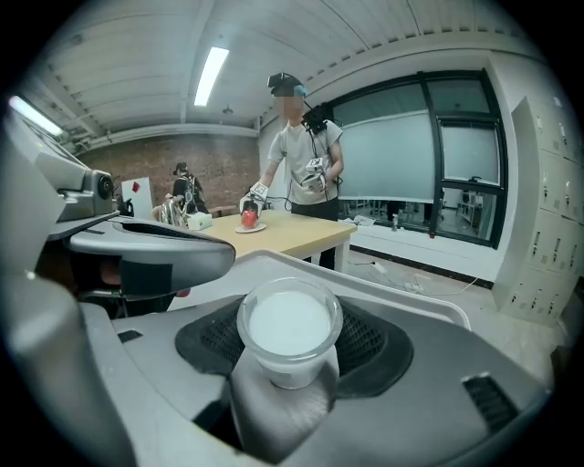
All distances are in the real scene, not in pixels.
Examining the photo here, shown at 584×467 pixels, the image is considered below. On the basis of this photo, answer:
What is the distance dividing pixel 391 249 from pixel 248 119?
3966 mm

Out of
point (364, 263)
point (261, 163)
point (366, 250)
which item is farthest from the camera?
point (261, 163)

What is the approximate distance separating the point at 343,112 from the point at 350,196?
1.506m

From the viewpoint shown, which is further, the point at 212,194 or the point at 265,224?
the point at 212,194

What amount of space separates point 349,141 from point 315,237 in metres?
2.232

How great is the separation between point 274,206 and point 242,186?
3.246 ft

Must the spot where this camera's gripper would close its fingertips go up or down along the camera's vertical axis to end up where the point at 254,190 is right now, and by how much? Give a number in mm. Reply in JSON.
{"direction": "up", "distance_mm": 252}

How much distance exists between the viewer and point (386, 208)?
1808 millimetres

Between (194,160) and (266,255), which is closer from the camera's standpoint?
(266,255)

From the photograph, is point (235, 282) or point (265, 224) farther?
point (265, 224)

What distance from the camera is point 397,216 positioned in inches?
59.91

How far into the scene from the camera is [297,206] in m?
1.002

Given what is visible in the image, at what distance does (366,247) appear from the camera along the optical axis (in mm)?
1810

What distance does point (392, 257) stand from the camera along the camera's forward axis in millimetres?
1540

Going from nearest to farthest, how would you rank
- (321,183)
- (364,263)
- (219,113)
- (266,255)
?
1. (266,255)
2. (321,183)
3. (364,263)
4. (219,113)

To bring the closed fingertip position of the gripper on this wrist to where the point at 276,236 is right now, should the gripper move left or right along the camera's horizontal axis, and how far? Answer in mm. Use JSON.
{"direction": "left", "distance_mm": 62}

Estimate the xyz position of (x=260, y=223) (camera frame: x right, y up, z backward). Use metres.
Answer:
(-0.194, 0.040, -0.797)

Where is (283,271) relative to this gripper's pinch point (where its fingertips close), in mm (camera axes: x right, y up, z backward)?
(-13, -28, -154)

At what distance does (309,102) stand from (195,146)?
100.01 inches

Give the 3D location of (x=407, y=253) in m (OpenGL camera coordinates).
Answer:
(1.388, -0.285, -1.389)

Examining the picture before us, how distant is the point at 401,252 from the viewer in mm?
1449

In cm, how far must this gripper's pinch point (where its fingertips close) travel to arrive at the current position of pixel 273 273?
15.5

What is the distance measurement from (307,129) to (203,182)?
2954mm

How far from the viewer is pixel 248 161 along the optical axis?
10.810 ft

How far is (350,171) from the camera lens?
208.8cm

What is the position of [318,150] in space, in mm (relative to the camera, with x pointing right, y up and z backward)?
(155, 480, -766)

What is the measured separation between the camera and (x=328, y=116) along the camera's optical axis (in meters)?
2.065
